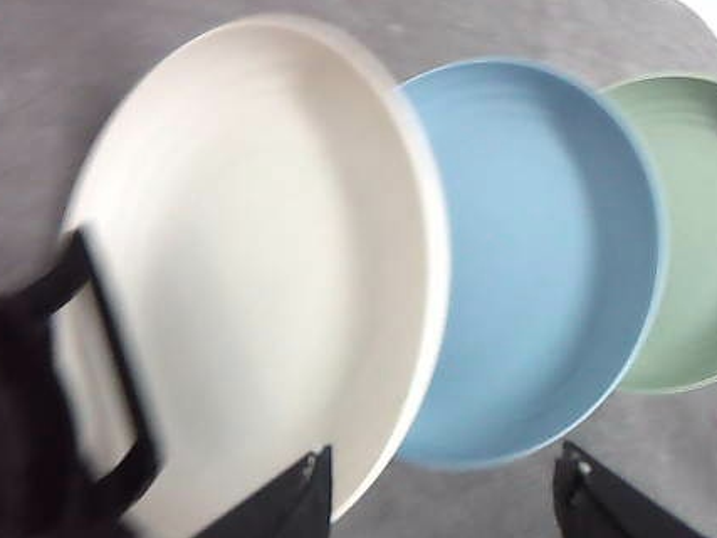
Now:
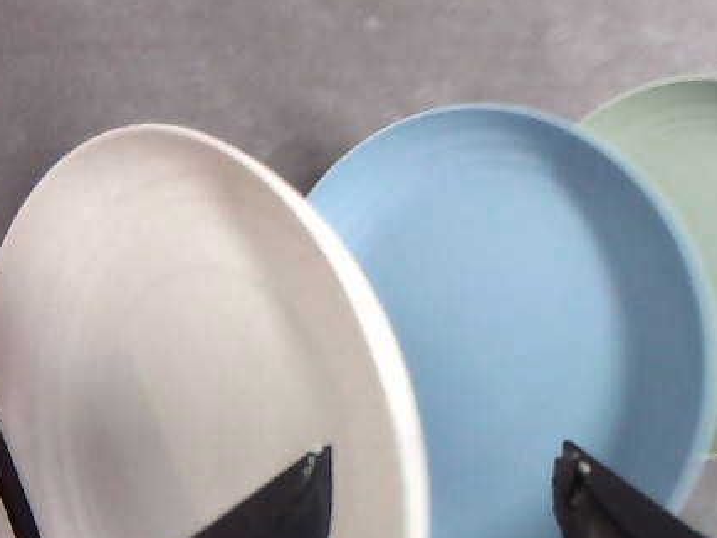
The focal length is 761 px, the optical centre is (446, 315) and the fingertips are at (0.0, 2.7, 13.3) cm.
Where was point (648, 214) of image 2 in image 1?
[631, 161]
